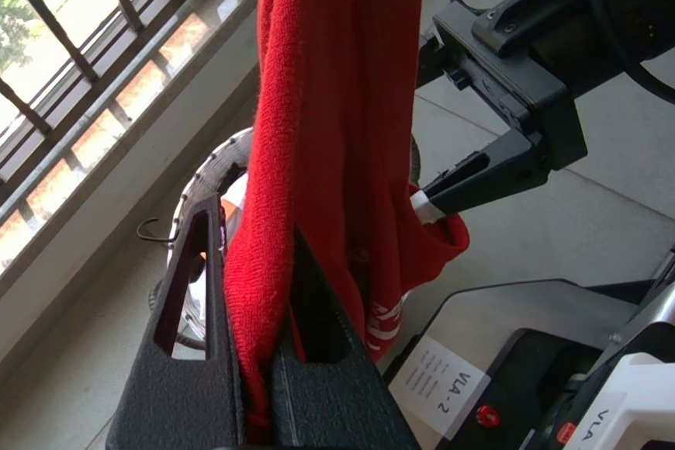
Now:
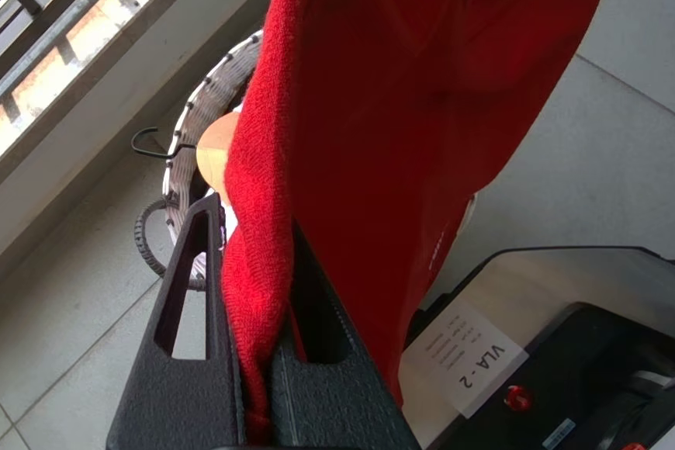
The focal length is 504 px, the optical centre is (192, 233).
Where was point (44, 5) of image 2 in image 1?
[54, 124]
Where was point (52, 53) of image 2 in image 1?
[60, 163]
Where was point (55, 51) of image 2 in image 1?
[62, 162]
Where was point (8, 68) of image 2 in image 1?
[24, 179]
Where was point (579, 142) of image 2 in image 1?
[507, 201]
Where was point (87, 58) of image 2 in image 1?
[90, 165]
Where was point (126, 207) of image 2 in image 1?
[126, 292]
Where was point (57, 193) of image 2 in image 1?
[64, 284]
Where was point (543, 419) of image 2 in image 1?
[511, 432]
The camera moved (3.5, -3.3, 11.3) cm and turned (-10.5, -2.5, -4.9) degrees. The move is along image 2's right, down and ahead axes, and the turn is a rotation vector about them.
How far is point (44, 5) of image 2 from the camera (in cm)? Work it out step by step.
In image 1: (54, 124)
Lens distortion: small
Without the rotation = (54, 124) rotated by (10.5, 2.5, 4.9) degrees = (84, 13)
Parallax in x = 84 - 44 = 40 px
Pixels from centre = 84 - 192 = -108 px
Depth = (focal length × move right - pixels from centre × move ahead) / parallax = (504 × 3.5 - (-108) × 11.3) / 40 = (1764 - (-1220.4)) / 40 = 2984.4 / 40 = 74.6 cm
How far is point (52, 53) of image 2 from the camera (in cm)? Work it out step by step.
In image 1: (60, 163)
Lens distortion: small
Without the rotation = (60, 163) rotated by (10.5, 2.5, 4.9) degrees = (89, 56)
Parallax in x = 89 - 52 = 37 px
Pixels from centre = 89 - 192 = -103 px
Depth = (focal length × move right - pixels from centre × move ahead) / parallax = (504 × 3.5 - (-103) × 11.3) / 37 = (1764 - (-1163.9)) / 37 = 2927.9 / 37 = 79.1 cm
